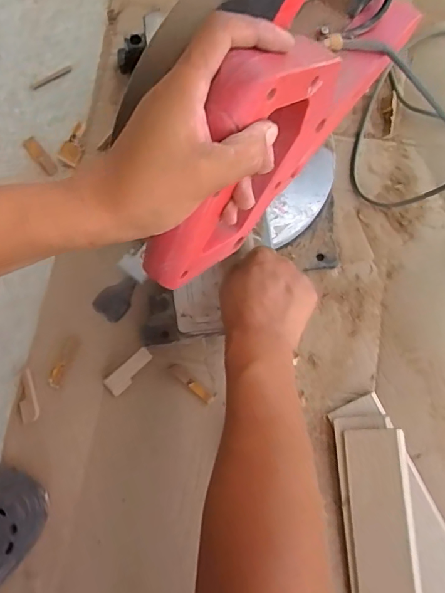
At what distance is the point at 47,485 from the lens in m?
0.577

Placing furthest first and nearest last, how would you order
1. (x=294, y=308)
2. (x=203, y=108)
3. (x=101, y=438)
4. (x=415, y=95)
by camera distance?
(x=415, y=95), (x=101, y=438), (x=294, y=308), (x=203, y=108)

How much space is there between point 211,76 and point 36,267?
17.80 inches

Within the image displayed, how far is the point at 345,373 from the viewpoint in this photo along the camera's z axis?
23.67 inches

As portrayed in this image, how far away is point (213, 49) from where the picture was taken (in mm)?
250

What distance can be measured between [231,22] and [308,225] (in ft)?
1.142

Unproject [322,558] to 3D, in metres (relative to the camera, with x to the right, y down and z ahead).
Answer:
(0.059, 0.155, 0.268)

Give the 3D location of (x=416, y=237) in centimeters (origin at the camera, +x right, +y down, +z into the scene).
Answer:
(26.8, -8.2, 62.7)

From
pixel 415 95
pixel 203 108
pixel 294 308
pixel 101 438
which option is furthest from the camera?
pixel 415 95

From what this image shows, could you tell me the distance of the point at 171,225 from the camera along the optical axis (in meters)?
0.280

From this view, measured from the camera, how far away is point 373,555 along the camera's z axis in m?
0.533

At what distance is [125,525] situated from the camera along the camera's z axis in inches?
22.09

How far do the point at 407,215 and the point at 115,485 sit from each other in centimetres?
53.1

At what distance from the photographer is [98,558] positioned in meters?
0.557

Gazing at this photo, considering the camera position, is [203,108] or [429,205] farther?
[429,205]

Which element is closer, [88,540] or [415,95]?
[88,540]

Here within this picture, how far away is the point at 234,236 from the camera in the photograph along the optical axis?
1.234 feet

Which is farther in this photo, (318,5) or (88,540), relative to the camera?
(88,540)

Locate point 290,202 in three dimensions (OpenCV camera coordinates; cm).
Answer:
(8.5, -11.7, 56.5)

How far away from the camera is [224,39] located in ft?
0.825

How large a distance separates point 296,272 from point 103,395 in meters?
0.315

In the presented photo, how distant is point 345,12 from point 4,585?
2.425 ft

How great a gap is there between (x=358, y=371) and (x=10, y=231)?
0.477 meters
